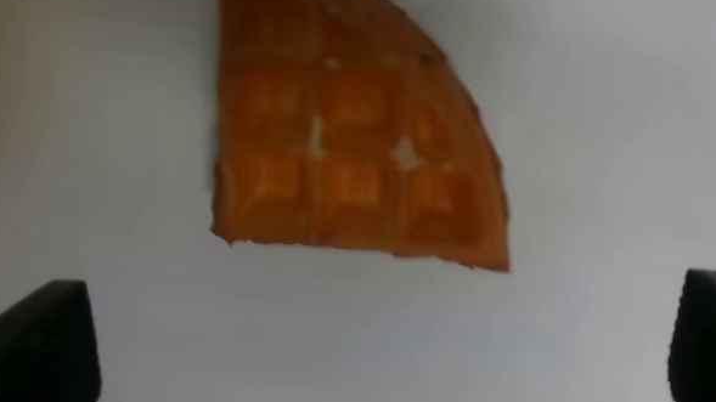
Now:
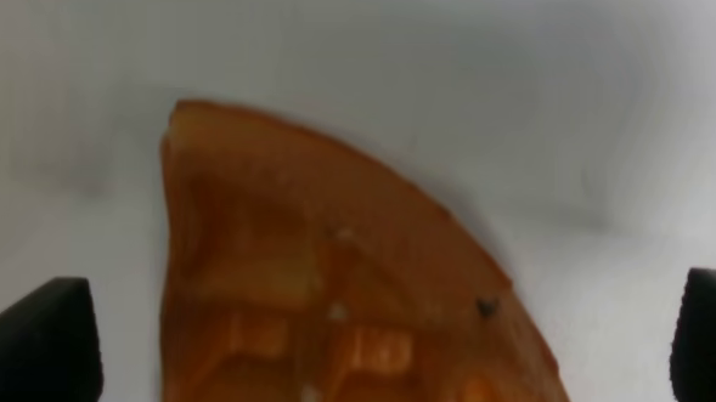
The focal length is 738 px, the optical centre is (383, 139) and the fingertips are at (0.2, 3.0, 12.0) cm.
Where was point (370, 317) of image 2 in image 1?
[352, 65]
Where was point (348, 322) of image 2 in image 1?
[338, 69]
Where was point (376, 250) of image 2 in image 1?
[353, 20]
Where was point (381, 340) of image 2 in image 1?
[360, 81]
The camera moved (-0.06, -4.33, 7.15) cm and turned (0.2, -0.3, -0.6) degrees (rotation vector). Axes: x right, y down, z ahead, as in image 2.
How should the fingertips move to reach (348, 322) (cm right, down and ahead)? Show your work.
Match in image 1: (338, 69)
Lens distortion: small
Corrected for the turn = (338, 69) rotated by (-0.2, 0.3, 0.6) degrees = (343, 71)
Shift in y = 71 - 322 = -251 px
Pixels from centre = 71 - 139 = -68 px
Depth = (focal length × move down - pixels from centre × move ahead) / shift = (738 × (-4.33) - (-68) × 7.15) / (-251) = (-3195.54 - (-486.2)) / (-251) = -2709.34 / (-251) = 10.8 cm
Right of the camera = (x - centre x) × depth / focal length = (348 - 383) × 10.8 / 738 = -0.5 cm
Down from the camera = (y - centre y) × depth / focal length = (322 - 139) × 10.8 / 738 = 2.7 cm
From the fingertips = (right, down, depth) - fingertips = (-0.5, 2.7, 10.8) - (0.2, 3.0, 12.0) = (-0.7, -0.3, -1.2) cm
Would closing now pinch that exact spot? yes
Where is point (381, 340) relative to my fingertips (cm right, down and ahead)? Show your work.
Match in image 1: (360, 81)
Lens distortion: small
Corrected for the turn = (360, 81) rotated by (-0.2, 0.3, 0.6) degrees = (364, 83)
Shift in y = 83 - 340 = -257 px
Pixels from centre = 83 - 139 = -56 px
Depth = (focal length × move down - pixels from centre × move ahead) / shift = (738 × (-4.33) - (-56) × 7.15) / (-257) = (-3195.54 - (-400.4)) / (-257) = -2795.14 / (-257) = 10.9 cm
Right of the camera = (x - centre x) × depth / focal length = (381 - 383) × 10.9 / 738 = 0.0 cm
Down from the camera = (y - centre y) × depth / focal length = (340 - 139) × 10.9 / 738 = 3.0 cm
From the fingertips = (right, down, depth) - fingertips = (0.0, 3.0, 10.9) - (0.2, 3.0, 12.0) = (-0.2, 0.0, -1.1) cm
Would closing now pinch that exact spot? yes
